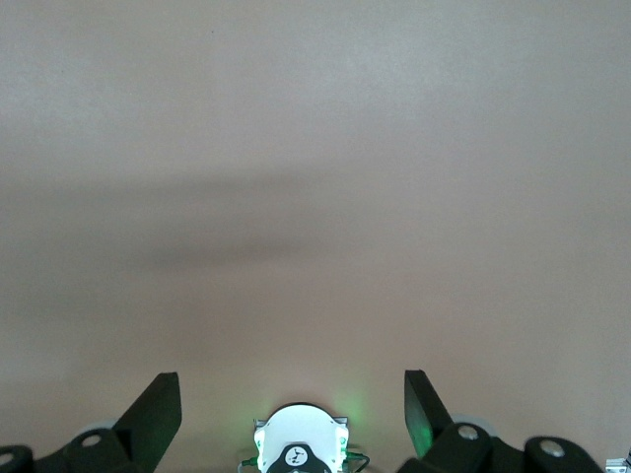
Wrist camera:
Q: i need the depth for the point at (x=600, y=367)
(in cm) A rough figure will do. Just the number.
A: 73
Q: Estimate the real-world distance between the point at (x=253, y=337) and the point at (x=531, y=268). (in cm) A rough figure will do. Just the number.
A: 52
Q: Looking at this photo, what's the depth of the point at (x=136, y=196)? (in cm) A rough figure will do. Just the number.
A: 63
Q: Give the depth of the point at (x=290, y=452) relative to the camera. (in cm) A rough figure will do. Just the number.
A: 67
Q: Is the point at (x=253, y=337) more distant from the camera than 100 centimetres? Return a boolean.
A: False
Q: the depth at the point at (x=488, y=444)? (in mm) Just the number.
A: 100
